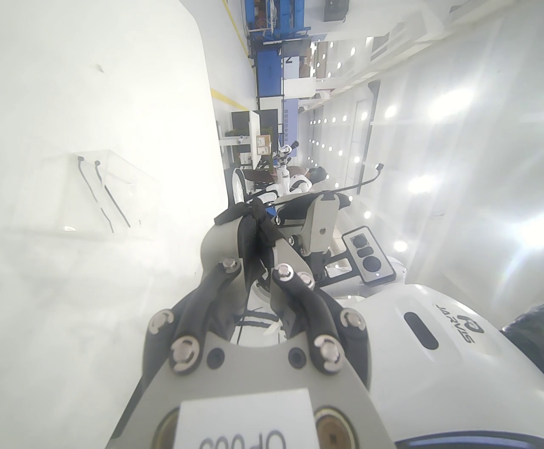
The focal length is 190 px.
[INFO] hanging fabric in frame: 0
